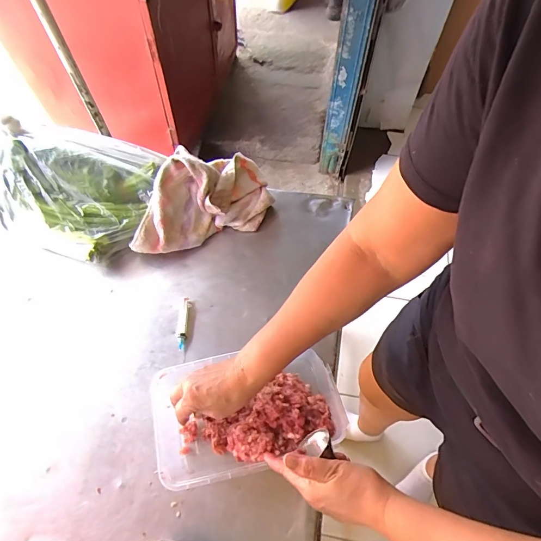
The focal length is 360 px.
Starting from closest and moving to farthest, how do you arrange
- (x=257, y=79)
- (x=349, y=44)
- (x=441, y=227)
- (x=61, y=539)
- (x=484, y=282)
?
(x=484, y=282), (x=441, y=227), (x=61, y=539), (x=349, y=44), (x=257, y=79)

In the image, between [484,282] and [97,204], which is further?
[97,204]

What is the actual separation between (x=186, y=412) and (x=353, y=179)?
4.702ft

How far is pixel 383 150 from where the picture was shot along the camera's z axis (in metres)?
1.902

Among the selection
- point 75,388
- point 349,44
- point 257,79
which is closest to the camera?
point 75,388

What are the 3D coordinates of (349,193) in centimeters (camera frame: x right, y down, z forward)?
(36.8, -35.8, 165.9)

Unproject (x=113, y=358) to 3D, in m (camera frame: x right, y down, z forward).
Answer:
(-0.265, 0.149, 0.604)

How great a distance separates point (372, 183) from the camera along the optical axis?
5.301 ft

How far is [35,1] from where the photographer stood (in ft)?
1.737

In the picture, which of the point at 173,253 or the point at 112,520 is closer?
the point at 112,520

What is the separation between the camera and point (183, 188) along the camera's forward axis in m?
0.662

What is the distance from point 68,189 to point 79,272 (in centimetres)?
15.5

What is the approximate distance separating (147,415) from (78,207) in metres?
0.386

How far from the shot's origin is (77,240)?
2.124 ft

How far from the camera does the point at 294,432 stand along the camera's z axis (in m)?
0.503

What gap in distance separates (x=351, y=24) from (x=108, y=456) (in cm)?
130.4

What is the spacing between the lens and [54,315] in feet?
2.058

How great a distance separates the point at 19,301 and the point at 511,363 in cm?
74.5

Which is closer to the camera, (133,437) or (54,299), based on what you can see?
(133,437)

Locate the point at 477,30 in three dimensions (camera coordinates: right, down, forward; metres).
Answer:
(0.117, -0.136, 0.202)

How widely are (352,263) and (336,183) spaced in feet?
4.482

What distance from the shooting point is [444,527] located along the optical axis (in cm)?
32.1

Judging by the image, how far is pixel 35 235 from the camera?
646mm
